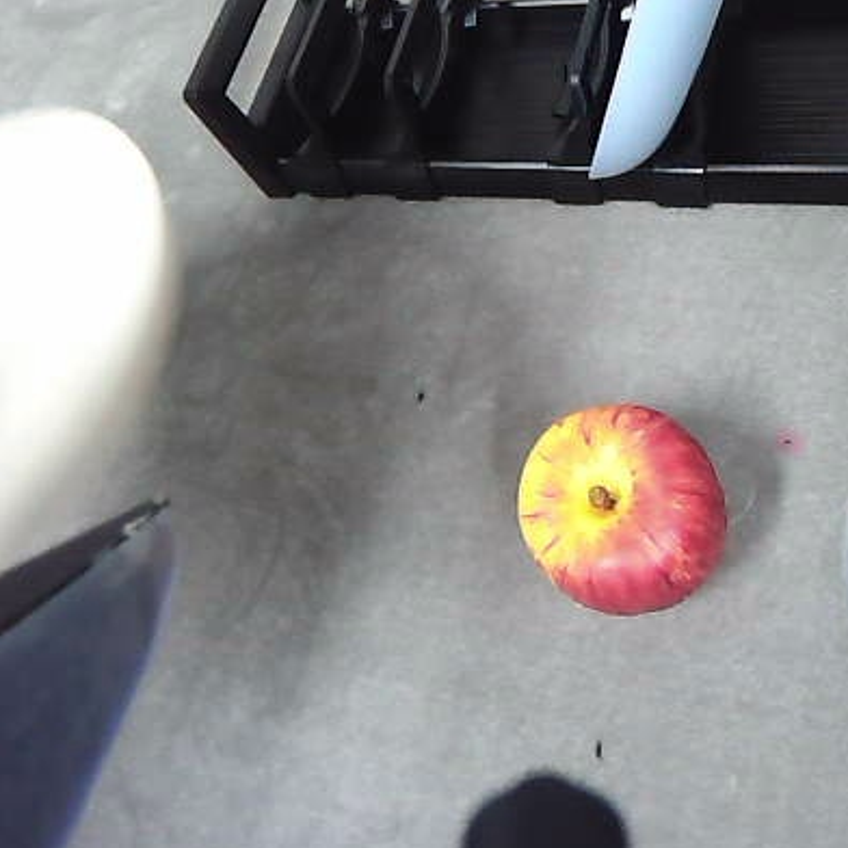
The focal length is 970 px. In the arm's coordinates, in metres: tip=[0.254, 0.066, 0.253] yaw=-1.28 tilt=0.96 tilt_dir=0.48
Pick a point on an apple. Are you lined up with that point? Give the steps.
Apple: pixel (624, 507)
Going straight down, the gripper lands at: (713, 782)
Error right in the picture ≈ -0.015 m
Error up in the picture ≈ 0.075 m
Picture right, in the arm's axes = (cos(yaw), sin(yaw)) = (cos(-1.28), sin(-1.28)) = (0.287, -0.958)
Picture up, in the arm's axes = (-sin(yaw), cos(yaw)) = (0.958, 0.287)
Move = error right × picture right + error up × picture up = -0.015 × (0.287, -0.958) + 0.075 × (0.958, 0.287) = (0.068, 0.036) m
Goal = tip + move = (0.254, 0.066) + (0.068, 0.036) = (0.322, 0.102) m
Distance to move = √(0.068² + 0.036²) = 0.077 m
Lined up (within 0.02 m)? 0.077 ≥ 0.02, so no
